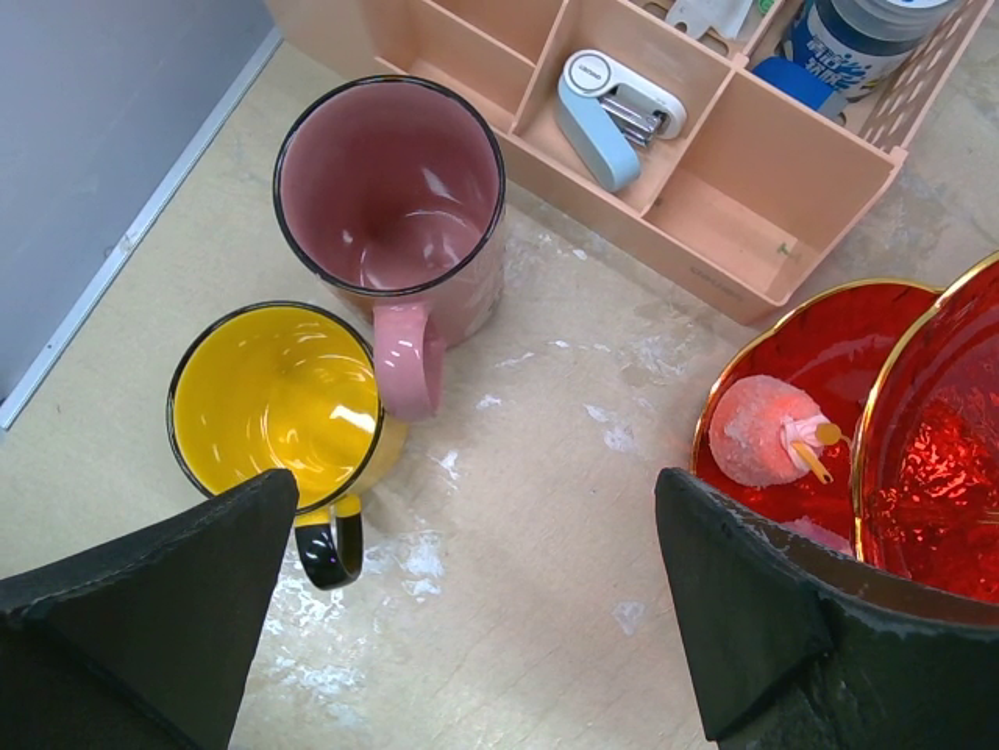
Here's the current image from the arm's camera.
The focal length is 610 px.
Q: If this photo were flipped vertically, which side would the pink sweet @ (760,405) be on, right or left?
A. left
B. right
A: B
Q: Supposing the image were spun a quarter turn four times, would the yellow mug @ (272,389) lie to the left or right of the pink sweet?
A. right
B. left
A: B
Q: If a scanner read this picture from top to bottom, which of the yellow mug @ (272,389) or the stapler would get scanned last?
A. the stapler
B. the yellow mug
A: B
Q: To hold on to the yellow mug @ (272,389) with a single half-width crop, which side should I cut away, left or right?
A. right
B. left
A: A
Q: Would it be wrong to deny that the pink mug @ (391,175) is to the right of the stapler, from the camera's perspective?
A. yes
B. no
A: B
